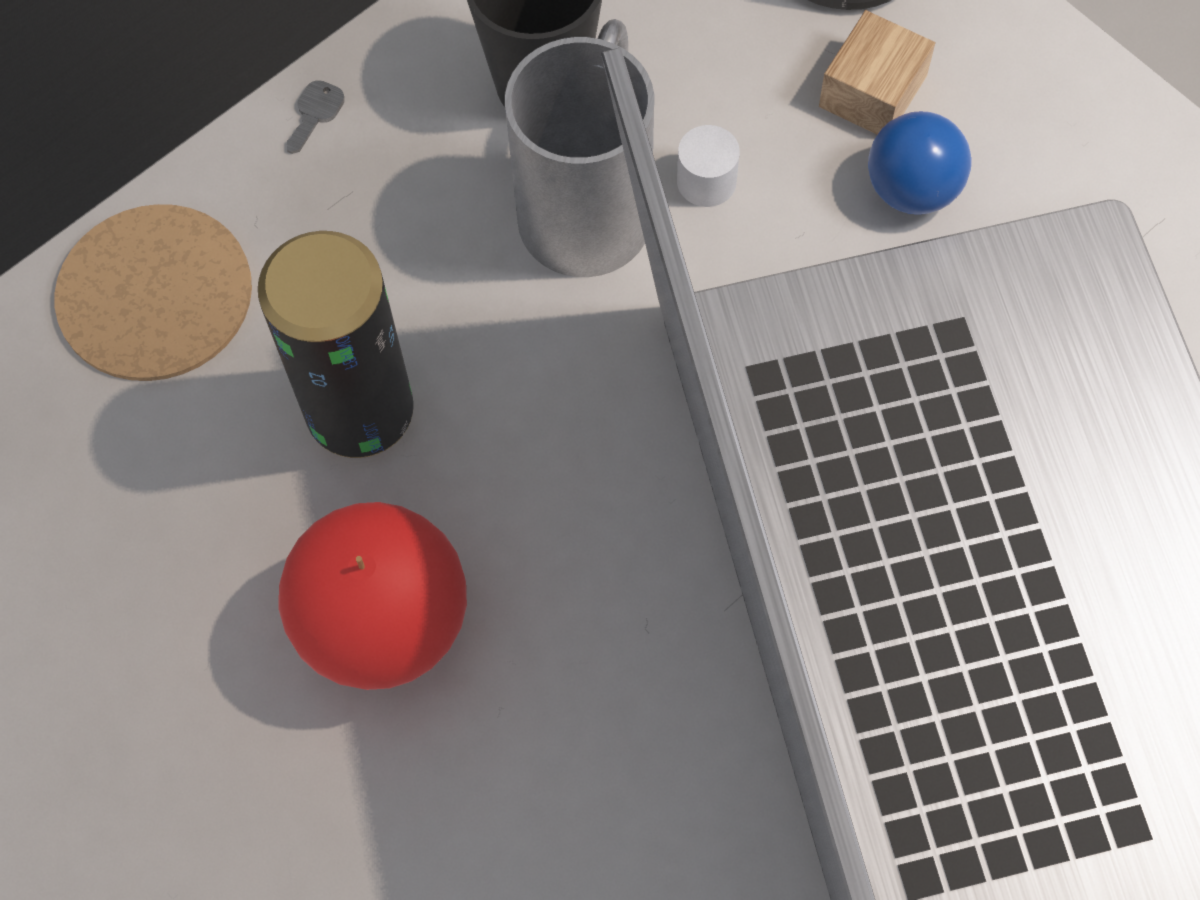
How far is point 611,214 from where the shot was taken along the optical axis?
0.884 m

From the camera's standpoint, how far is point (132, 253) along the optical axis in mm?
939

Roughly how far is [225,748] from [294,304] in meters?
0.210

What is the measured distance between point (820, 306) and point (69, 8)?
66.7 centimetres

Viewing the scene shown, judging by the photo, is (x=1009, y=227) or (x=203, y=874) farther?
(x=1009, y=227)

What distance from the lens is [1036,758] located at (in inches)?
32.42

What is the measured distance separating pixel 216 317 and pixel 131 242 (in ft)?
0.208

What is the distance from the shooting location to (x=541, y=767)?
2.746 feet

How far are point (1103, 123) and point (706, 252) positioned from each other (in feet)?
0.726

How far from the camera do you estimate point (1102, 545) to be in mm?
862

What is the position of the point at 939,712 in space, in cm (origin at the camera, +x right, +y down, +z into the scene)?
(15.2, 11.7, 83.1)

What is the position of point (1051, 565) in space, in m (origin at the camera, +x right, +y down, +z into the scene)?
(0.209, 0.053, 0.859)

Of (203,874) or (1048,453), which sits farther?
(1048,453)

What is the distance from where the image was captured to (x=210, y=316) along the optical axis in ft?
3.034

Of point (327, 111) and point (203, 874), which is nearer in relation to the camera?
point (203, 874)

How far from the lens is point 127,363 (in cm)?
91.5

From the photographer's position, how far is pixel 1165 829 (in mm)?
810
